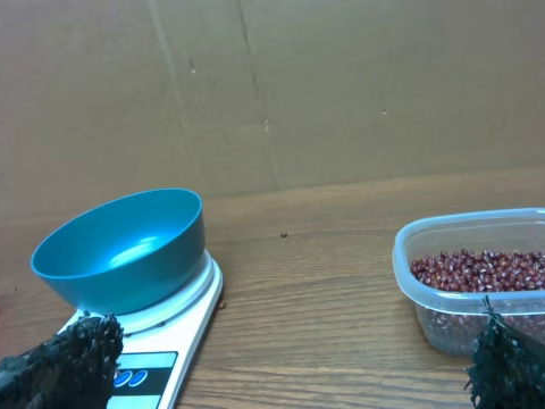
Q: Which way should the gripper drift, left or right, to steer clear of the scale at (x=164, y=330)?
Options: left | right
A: right
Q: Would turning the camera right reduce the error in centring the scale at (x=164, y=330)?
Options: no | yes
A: no
